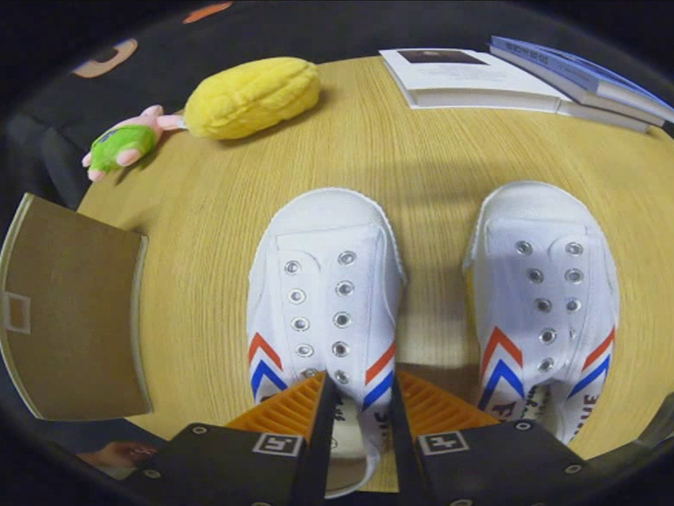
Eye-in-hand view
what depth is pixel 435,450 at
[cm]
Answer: approx. 5.7 centimeters
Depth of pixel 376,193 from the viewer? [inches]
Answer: approx. 8.4 inches
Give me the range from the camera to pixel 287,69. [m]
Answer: approx. 0.222 meters
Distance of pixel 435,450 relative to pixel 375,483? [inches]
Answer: approx. 5.4 inches
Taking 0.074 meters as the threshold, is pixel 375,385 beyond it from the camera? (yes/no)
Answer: yes
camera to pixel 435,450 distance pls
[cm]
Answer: approx. 5.7 centimeters
